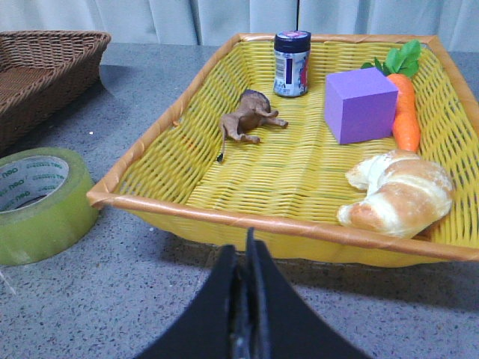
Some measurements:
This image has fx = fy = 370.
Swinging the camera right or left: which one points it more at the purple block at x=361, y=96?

Right.

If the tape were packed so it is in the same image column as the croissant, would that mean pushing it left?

No.

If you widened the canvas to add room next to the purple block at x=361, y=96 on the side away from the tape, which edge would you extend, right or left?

Right.

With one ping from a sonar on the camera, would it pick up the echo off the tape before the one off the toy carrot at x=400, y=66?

Yes.

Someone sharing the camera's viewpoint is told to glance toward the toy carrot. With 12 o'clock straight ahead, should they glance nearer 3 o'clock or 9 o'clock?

3 o'clock.

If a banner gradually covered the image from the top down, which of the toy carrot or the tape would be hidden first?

The toy carrot.

